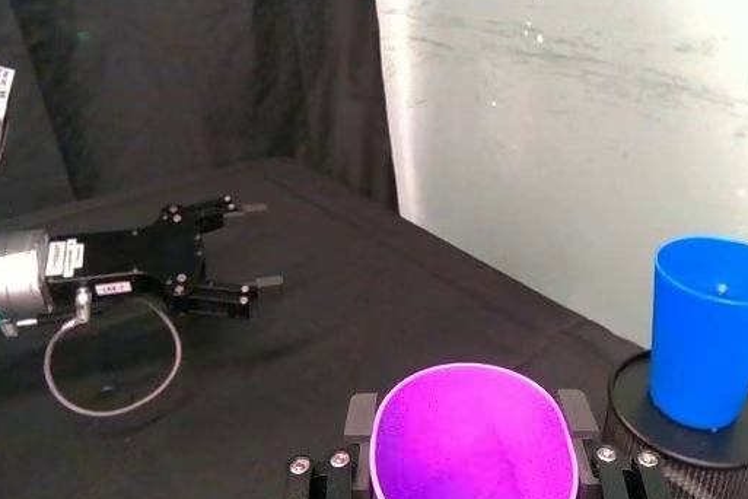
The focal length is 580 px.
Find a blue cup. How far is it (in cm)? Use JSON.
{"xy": [700, 269], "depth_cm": 29.9}
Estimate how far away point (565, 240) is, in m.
0.92
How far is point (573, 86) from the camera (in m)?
0.81
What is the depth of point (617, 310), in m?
0.88
